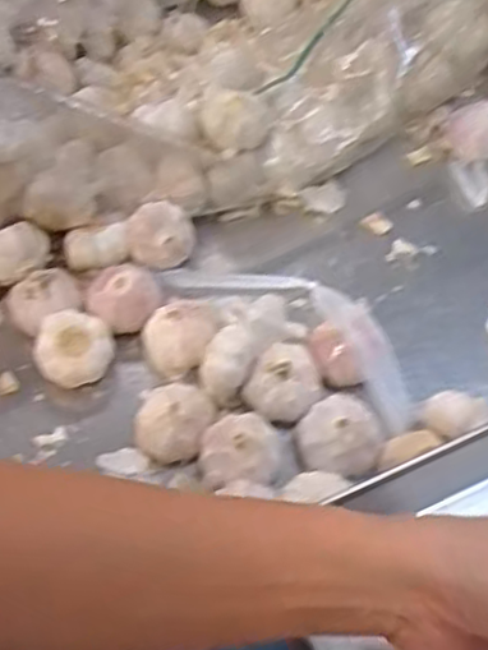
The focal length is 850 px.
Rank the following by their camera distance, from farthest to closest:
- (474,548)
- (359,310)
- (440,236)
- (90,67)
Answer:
1. (90,67)
2. (440,236)
3. (359,310)
4. (474,548)

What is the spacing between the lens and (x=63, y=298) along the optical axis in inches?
26.84

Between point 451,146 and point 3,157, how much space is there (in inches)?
15.94

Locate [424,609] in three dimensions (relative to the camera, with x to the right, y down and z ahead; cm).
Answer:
(7.2, 11.3, 35.3)

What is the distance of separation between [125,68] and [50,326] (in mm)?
317

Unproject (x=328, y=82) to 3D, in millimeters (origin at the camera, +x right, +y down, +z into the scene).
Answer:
(78, -224, 760)

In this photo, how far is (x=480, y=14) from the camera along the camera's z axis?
0.774 meters

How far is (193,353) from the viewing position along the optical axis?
2.167 feet

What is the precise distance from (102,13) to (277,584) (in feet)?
2.031

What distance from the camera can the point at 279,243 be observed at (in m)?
0.776

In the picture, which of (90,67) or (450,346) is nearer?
(450,346)

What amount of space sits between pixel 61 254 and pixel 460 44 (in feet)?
1.376

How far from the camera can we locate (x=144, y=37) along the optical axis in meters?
0.840

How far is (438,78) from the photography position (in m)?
0.782

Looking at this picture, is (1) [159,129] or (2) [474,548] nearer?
(2) [474,548]

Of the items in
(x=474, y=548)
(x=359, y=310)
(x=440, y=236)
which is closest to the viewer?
(x=474, y=548)

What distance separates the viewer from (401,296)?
707 mm

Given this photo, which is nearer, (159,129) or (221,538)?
(221,538)

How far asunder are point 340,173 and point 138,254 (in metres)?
0.213

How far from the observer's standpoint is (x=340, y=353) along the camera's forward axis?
2.058 ft

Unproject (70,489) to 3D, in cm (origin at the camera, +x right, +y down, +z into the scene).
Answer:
(-7.2, 6.7, 35.8)

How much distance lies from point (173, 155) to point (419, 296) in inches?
9.38

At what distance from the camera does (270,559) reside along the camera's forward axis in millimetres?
359
